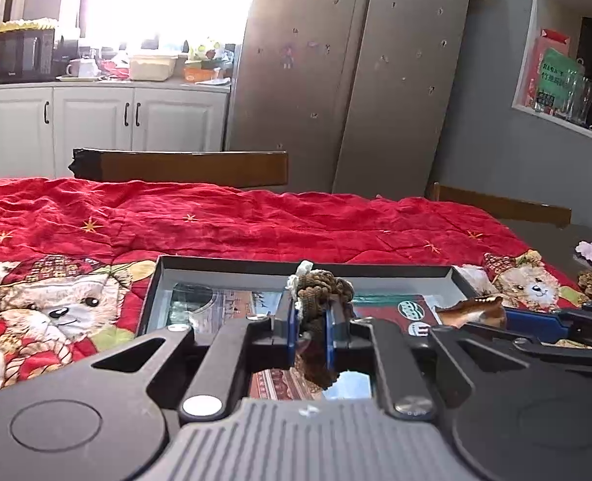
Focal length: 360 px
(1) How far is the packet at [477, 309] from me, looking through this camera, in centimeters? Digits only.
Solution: 20.6
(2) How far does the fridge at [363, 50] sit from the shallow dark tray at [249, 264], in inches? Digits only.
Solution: 47.1
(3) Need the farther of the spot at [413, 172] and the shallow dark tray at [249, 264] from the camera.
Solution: spot at [413, 172]
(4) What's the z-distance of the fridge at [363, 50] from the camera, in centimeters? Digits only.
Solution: 123.0
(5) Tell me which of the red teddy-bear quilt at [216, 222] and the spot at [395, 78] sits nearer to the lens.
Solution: red teddy-bear quilt at [216, 222]
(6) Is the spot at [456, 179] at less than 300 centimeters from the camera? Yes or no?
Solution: Yes
